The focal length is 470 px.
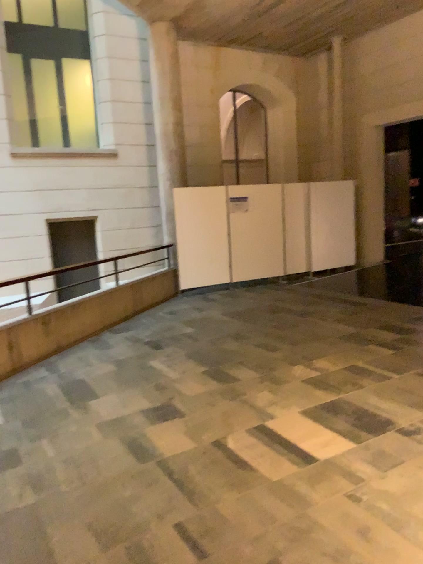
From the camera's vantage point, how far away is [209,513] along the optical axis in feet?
7.89

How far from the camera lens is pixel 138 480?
2.73 metres

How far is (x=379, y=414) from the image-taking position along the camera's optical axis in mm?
3385

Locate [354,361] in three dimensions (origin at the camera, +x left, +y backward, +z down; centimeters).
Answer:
(-135, -444, 77)

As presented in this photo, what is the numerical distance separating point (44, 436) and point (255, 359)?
7.09ft

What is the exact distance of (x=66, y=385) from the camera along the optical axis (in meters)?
4.30

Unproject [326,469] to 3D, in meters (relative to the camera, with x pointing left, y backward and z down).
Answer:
(-0.67, -2.74, 1.11)

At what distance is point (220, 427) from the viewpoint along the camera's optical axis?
10.9 ft

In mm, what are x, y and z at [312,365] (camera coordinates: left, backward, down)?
(-950, -4410, 808)

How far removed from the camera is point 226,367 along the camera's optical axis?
4527 millimetres

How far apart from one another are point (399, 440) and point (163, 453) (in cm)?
153

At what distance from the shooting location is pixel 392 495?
246cm

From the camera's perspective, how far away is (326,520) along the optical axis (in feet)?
7.56

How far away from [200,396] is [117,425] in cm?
76

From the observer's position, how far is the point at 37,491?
8.85ft

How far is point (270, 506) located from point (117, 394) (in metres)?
1.97
